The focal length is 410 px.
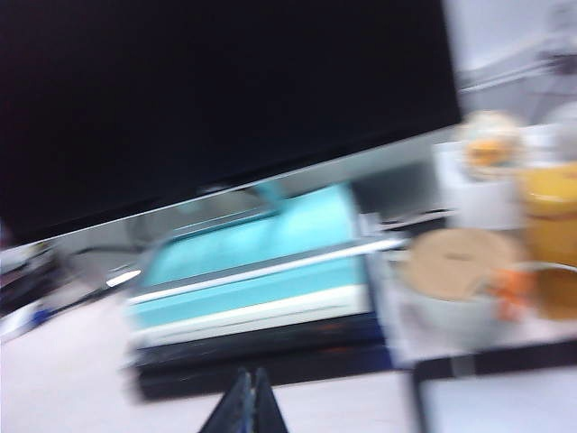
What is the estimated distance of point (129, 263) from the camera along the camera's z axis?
69.7cm

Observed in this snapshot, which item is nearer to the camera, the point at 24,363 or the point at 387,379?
the point at 387,379

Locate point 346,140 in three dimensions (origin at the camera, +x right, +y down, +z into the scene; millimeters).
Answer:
(53, -75, 408)

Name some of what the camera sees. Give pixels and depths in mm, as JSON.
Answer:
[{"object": "lidded mug", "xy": [455, 271], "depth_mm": 367}]

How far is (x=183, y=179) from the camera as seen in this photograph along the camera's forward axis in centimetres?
43.3

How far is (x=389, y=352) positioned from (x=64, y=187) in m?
0.376

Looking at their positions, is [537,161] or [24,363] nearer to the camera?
[537,161]

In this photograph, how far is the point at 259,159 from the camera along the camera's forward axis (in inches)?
16.51

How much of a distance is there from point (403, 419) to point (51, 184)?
41.8cm

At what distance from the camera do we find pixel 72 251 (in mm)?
696

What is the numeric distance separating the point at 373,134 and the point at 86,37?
278mm

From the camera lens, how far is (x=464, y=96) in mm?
389

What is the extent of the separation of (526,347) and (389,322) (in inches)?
4.73

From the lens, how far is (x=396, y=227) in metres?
0.584

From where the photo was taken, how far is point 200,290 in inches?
17.11

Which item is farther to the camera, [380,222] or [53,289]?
[53,289]

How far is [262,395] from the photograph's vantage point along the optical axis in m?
0.087

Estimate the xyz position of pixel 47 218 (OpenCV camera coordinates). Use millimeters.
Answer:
(-277, 4, 463)
